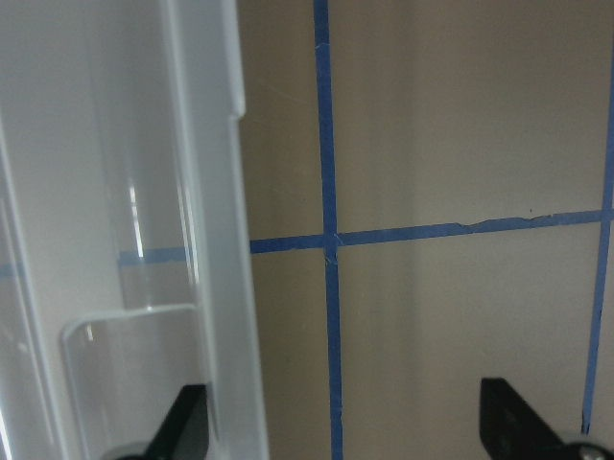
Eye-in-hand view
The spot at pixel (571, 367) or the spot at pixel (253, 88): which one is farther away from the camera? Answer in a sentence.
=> From the camera's viewpoint, the farther of the spot at pixel (571, 367) and the spot at pixel (253, 88) is the spot at pixel (571, 367).
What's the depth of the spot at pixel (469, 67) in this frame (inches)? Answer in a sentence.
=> From the viewpoint of this photo, the spot at pixel (469, 67) is 12.6 inches away.
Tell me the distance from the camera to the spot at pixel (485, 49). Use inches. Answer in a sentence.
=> The distance from the camera to the spot at pixel (485, 49) is 12.6 inches.
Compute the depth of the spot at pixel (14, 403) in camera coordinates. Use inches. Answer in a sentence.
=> From where the picture was taken, the spot at pixel (14, 403) is about 12.2 inches away.
